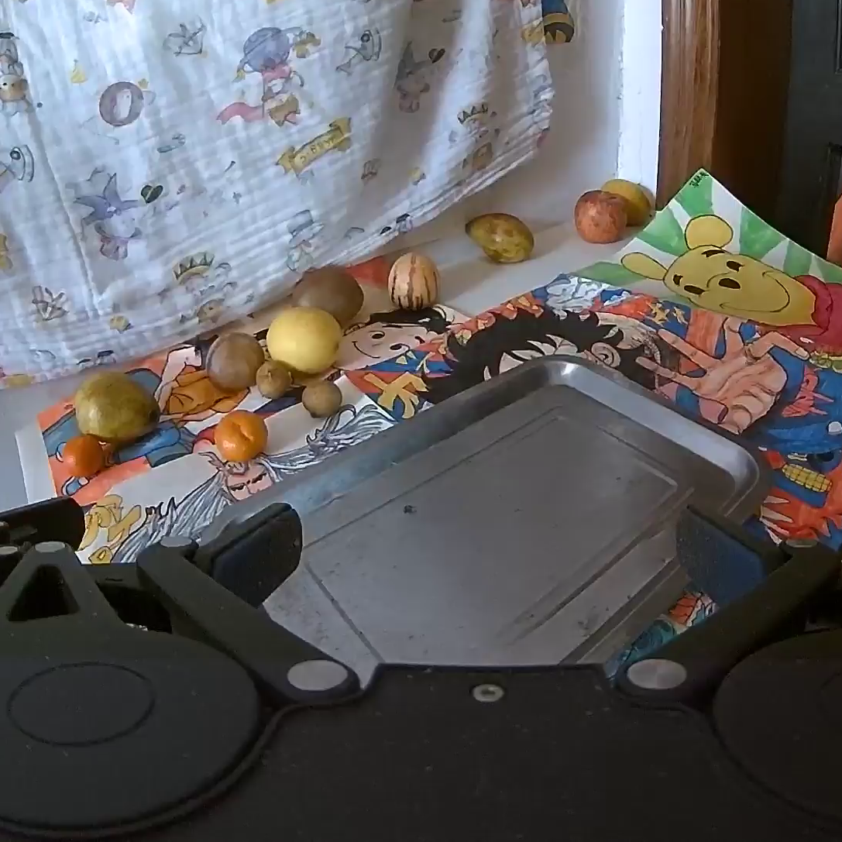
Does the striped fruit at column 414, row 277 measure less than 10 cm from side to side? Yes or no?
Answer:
Yes
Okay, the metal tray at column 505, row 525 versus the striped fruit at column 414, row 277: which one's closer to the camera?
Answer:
The metal tray
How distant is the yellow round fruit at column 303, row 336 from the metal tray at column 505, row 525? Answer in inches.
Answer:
About 8.8 in
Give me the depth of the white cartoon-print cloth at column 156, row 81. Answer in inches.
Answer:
About 13.6 in
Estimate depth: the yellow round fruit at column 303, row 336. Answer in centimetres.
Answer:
About 43.9 cm
